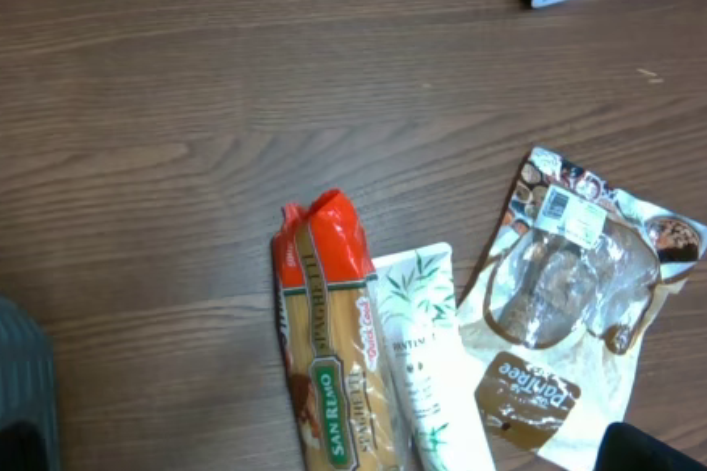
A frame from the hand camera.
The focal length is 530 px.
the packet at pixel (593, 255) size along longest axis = 9.1 inches.
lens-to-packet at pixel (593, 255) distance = 16.6 inches.
